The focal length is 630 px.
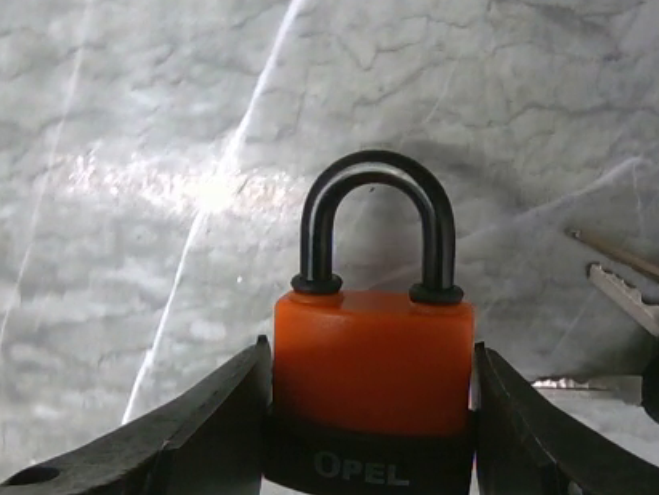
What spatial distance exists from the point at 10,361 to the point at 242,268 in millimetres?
81

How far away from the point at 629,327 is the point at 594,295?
0.53 inches

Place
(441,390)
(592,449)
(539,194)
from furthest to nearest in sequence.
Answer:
(539,194) → (441,390) → (592,449)

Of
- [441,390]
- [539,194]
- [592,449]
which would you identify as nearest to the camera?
[592,449]

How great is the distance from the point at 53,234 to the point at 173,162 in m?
0.04

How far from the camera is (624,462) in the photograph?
0.07 metres

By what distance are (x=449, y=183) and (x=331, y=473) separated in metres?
0.07

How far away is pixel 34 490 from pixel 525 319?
0.408ft

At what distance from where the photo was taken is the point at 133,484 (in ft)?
0.23

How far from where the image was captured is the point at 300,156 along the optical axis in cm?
15.4

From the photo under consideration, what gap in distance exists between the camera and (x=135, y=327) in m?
0.18

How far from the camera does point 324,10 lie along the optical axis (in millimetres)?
140

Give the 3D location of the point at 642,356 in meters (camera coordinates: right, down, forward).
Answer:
(0.082, 0.029, 0.157)

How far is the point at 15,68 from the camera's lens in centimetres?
15.8

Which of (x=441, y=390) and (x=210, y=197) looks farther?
(x=210, y=197)

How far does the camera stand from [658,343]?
15.4 cm

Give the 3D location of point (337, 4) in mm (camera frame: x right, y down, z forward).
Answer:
(2, -53, 139)

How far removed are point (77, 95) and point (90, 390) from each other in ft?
0.28

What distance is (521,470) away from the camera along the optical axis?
80mm

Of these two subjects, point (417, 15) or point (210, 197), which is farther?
point (210, 197)

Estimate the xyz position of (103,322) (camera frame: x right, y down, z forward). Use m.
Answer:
(-0.063, 0.021, 0.182)

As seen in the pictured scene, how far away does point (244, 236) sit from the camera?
0.539ft
